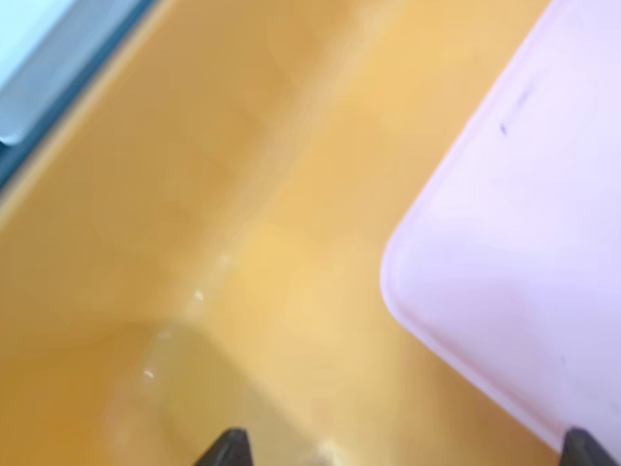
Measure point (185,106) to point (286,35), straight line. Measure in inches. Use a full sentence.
distance from point (185,106) to point (286,35) is roughly 1.9 inches

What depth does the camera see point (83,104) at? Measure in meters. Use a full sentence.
Seen from the camera, point (83,104) lies at a depth of 0.156 meters.

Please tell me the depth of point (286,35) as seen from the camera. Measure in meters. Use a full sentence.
Along the camera's viewing axis, point (286,35) is 0.184 meters out.

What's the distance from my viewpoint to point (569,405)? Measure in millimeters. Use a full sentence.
The camera sees point (569,405) at a depth of 107 millimeters.

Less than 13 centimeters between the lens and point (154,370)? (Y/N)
N

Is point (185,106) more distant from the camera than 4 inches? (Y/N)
Y

